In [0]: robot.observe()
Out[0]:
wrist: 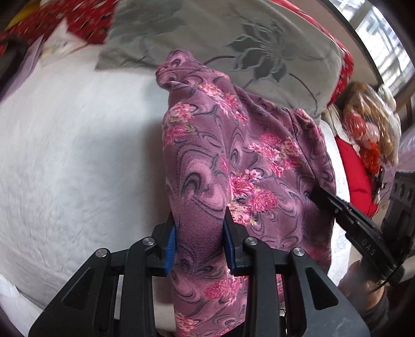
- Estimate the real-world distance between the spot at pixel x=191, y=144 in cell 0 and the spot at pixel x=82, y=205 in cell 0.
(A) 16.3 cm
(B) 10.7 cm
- (A)
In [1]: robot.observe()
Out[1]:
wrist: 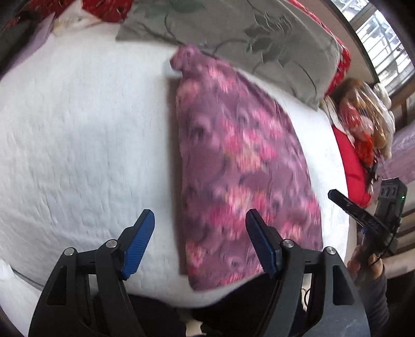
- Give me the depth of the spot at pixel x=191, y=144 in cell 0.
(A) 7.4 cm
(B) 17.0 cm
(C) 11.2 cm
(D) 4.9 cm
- (C)
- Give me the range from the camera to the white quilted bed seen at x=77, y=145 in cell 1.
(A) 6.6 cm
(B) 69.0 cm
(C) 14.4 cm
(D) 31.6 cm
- (C)
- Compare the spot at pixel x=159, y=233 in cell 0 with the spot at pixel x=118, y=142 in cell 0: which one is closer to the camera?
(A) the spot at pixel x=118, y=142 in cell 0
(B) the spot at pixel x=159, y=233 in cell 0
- (B)
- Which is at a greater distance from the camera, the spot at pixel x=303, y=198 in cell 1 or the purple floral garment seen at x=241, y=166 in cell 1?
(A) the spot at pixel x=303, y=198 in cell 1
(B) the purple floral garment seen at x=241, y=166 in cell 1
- (A)
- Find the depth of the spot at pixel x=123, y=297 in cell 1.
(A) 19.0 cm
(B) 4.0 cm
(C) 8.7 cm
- (B)
